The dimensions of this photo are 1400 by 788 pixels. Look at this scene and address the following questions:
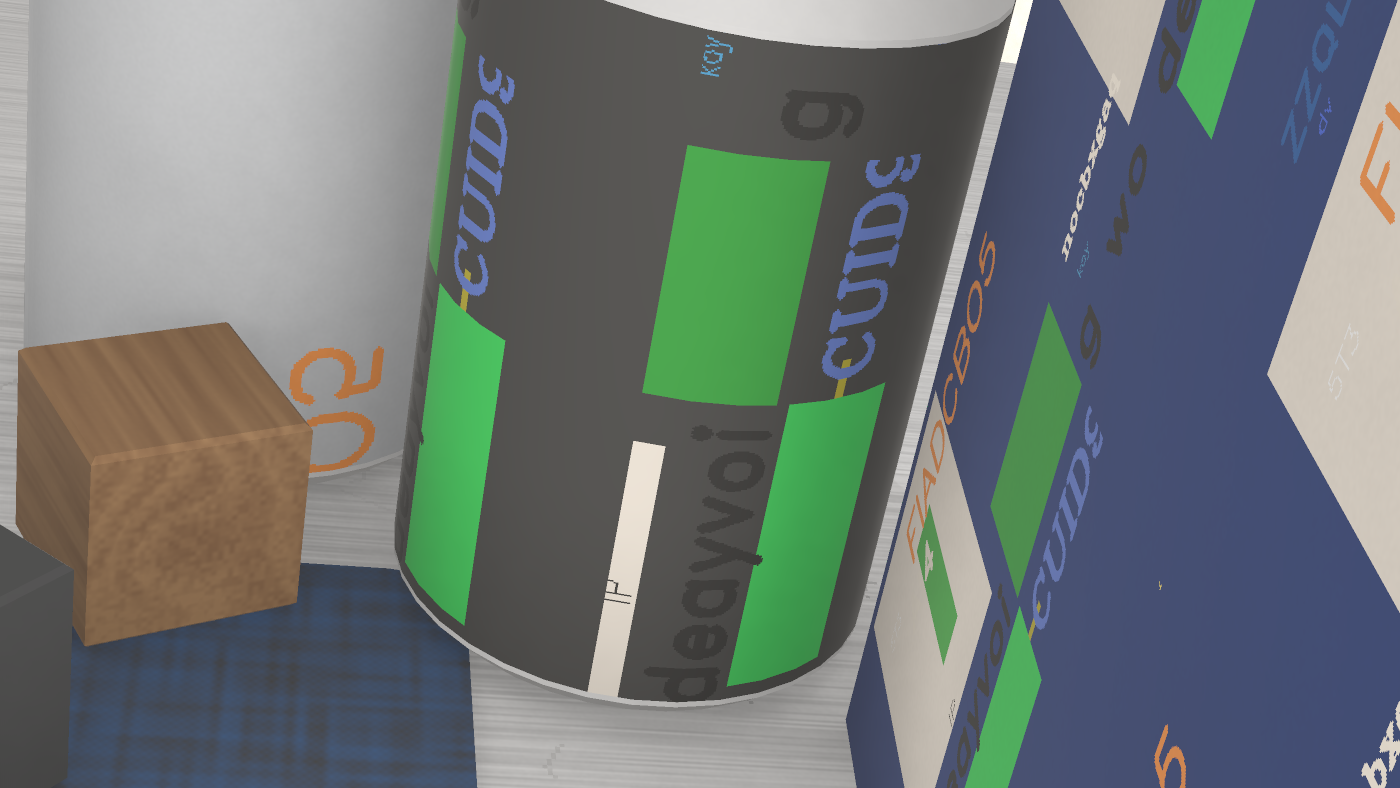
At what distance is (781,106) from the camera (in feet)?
0.844

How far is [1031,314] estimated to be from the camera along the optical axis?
243 mm

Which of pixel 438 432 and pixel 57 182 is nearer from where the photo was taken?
pixel 438 432

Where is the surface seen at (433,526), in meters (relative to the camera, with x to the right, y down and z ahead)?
(-0.038, 0.019, 0.306)

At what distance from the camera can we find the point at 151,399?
0.298 metres

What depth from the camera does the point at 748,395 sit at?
10.94 inches

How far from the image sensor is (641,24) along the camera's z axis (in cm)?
25.4

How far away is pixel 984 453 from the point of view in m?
0.256

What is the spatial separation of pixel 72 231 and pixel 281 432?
55mm

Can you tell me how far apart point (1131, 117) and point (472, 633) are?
0.133m

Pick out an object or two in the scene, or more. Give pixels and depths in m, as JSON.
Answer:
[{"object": "cube", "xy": [161, 478], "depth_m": 0.290}]

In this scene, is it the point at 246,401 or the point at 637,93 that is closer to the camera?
the point at 637,93

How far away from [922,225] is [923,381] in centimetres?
13.7

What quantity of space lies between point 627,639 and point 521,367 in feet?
0.140

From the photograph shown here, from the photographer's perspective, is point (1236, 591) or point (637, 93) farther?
point (637, 93)

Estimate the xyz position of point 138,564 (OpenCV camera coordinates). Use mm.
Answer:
(-78, 24, 295)

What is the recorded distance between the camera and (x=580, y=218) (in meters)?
0.268

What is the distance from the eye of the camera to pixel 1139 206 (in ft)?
0.686
